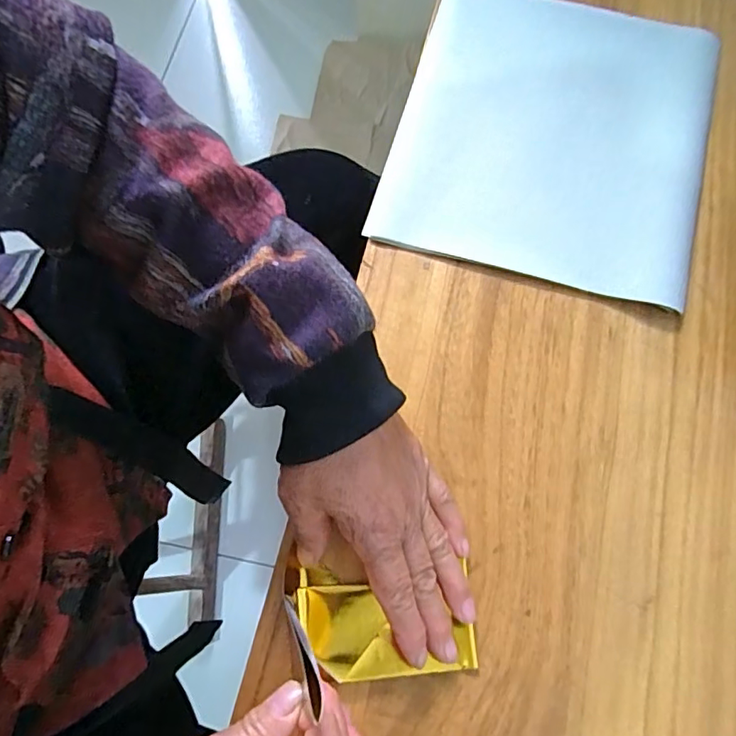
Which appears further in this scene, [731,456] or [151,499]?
[151,499]

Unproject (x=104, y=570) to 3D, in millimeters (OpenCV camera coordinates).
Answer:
(-153, 118, 305)

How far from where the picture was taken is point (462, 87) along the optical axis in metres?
0.404

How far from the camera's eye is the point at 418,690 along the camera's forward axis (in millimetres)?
289

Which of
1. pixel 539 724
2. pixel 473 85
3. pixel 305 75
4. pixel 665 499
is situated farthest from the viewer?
pixel 305 75

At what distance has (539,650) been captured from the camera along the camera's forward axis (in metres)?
0.295

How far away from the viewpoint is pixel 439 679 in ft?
0.955

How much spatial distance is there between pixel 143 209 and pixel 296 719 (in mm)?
251

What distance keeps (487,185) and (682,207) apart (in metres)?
0.139

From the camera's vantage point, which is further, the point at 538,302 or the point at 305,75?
the point at 305,75

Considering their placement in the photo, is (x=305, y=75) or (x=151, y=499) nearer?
(x=151, y=499)

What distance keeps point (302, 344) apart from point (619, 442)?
215 millimetres

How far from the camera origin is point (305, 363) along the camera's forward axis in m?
0.248

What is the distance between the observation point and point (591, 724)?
0.935ft

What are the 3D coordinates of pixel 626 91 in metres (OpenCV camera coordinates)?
(0.199, -0.213, 0.405)

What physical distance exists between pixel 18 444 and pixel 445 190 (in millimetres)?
309

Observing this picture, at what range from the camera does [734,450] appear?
0.327 metres

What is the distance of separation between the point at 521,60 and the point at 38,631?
0.501m

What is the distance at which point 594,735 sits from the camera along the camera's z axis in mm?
283

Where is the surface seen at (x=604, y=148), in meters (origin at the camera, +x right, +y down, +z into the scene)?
(0.177, -0.164, 0.393)

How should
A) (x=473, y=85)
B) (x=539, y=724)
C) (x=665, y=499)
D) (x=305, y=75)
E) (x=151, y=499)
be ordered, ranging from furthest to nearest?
(x=305, y=75), (x=473, y=85), (x=151, y=499), (x=665, y=499), (x=539, y=724)

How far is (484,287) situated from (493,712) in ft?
0.835

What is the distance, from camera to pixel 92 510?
300 mm
